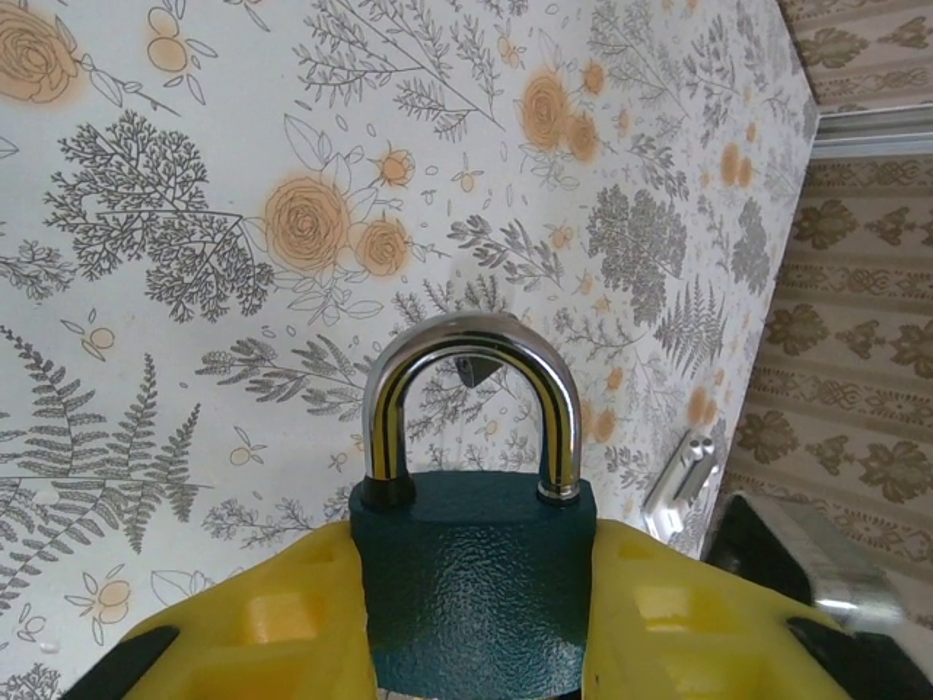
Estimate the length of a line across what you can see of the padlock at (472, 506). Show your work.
True span ~ 3.6 cm
Edge pixels: (350, 506), (595, 506)
Span in the image = 595 - 350 = 245 px
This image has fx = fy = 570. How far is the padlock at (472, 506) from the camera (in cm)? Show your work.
Depth = focal length * true span / span in the image = 570 * 3.6 / 245 = 8.4 cm
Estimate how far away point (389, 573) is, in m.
0.08
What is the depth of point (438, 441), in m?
0.33
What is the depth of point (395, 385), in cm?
8.0
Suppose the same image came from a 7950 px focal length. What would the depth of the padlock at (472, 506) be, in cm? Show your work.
Depth = focal length * true span / span in the image = 7950 * 3.6 / 245 = 116.8 cm
